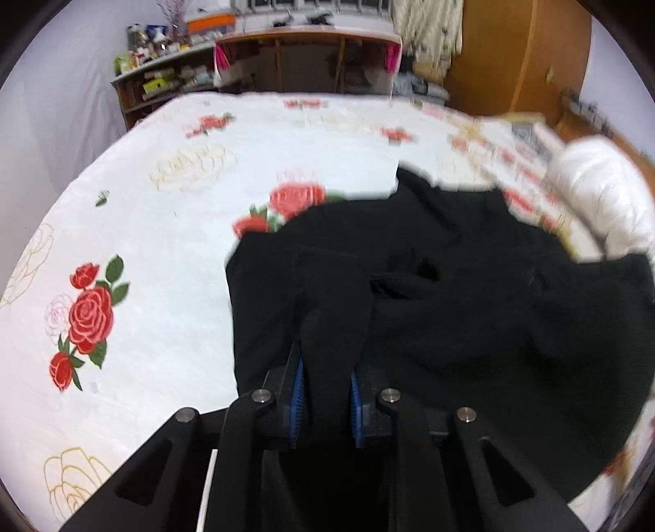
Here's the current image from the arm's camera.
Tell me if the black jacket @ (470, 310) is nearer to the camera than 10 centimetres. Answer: no
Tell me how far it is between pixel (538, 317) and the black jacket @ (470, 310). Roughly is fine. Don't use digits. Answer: eight centimetres
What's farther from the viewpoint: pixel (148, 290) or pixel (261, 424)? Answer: pixel (148, 290)
